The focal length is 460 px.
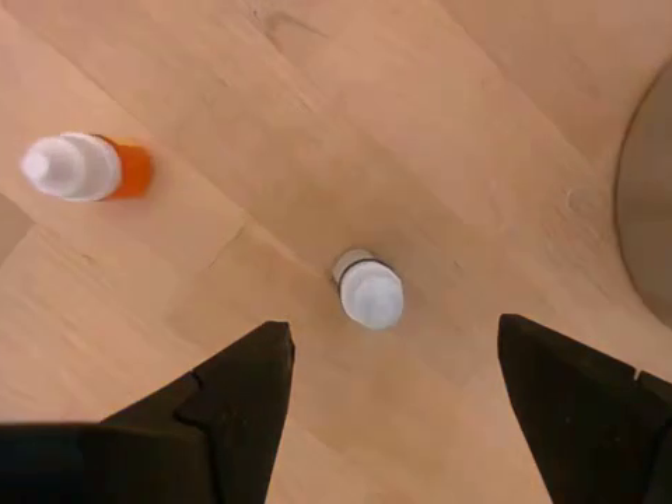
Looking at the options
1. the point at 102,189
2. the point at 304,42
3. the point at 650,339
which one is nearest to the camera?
the point at 102,189

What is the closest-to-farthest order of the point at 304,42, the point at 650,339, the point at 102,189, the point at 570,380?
the point at 570,380, the point at 102,189, the point at 304,42, the point at 650,339

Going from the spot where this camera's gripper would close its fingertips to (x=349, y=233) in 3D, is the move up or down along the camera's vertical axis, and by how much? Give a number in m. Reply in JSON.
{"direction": "up", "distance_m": 0.026}

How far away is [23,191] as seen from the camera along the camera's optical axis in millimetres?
148

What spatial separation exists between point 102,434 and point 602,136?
0.568ft

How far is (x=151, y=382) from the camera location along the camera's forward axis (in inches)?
6.29

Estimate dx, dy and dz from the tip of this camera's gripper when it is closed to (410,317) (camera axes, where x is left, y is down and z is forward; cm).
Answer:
(-1.2, 0.4, 5.3)

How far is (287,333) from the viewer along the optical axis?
0.094 metres

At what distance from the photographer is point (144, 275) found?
15.4cm

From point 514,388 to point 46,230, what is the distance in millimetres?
148

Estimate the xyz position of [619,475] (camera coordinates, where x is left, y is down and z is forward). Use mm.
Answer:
(-41, 32, 63)

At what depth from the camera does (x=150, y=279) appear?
0.154 metres

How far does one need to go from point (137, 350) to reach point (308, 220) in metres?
0.074

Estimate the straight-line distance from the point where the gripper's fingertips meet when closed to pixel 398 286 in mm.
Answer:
15

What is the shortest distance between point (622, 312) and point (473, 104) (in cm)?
9.7

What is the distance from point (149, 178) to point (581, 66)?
0.150 m

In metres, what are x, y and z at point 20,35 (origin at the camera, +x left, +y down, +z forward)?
(0.096, -0.066, 0.141)

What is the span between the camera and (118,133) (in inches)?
5.77

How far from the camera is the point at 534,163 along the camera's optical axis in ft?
0.511

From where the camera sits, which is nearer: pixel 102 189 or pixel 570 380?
pixel 570 380

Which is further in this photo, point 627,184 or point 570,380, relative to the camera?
point 627,184

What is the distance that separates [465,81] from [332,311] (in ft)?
0.297

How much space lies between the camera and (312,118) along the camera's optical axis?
149 mm

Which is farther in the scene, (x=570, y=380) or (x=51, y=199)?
(x=51, y=199)

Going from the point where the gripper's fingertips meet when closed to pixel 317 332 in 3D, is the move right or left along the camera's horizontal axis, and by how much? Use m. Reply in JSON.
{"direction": "left", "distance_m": 0.021}

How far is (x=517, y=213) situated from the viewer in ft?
0.519

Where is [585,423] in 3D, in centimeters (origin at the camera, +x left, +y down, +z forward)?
(-4.0, 2.8, 7.1)
